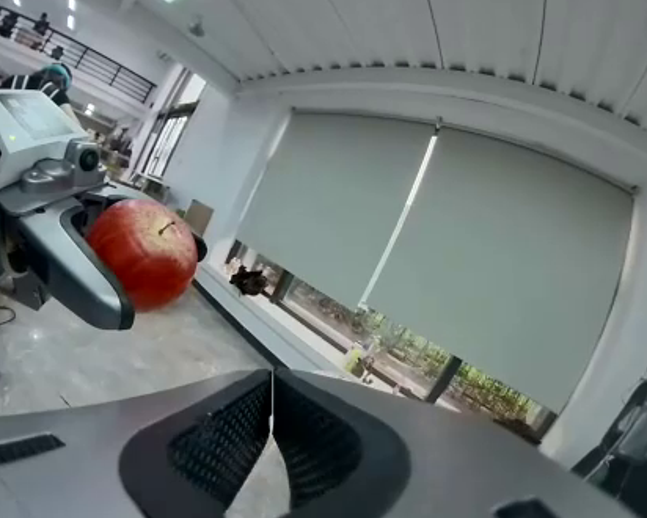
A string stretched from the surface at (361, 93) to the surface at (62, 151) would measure 279 centimeters.
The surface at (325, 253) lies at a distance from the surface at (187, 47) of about 345 centimeters.
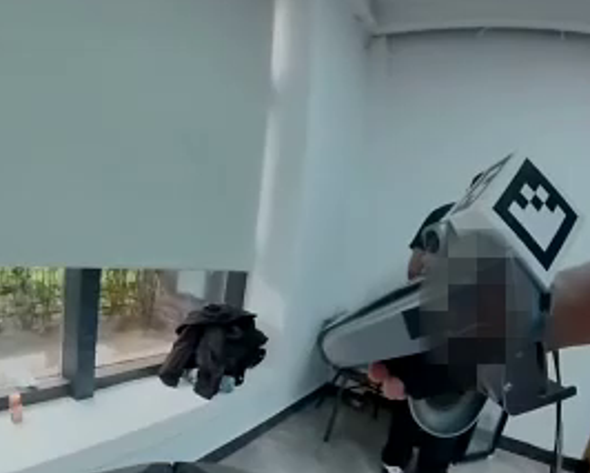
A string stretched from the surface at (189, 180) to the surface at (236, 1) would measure 100 centimeters.
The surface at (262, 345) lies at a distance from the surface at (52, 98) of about 144 centimeters.
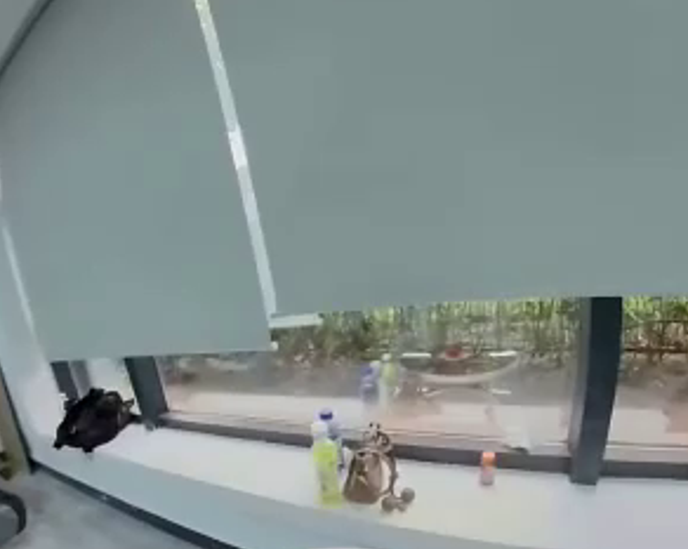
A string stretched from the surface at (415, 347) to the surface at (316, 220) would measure 52 centimeters.
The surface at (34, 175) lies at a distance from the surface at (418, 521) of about 234 centimeters.
